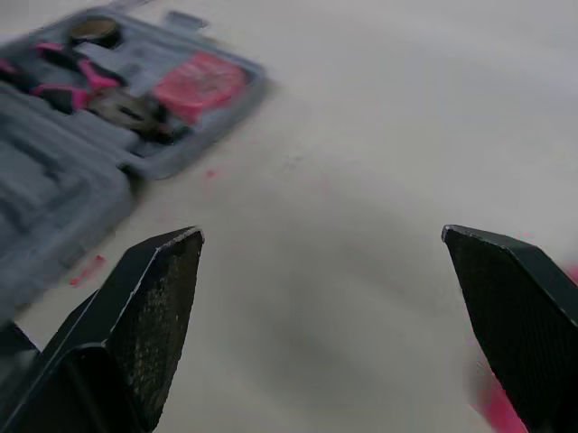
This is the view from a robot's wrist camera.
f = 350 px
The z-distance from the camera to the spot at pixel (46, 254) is 171 mm.
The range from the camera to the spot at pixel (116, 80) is 275 mm.
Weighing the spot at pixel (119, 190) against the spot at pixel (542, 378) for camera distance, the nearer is the spot at pixel (542, 378).
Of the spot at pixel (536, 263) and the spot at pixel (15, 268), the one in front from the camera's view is the spot at pixel (536, 263).
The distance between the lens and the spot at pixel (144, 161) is 216 mm.
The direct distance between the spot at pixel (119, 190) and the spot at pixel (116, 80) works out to 128 mm.
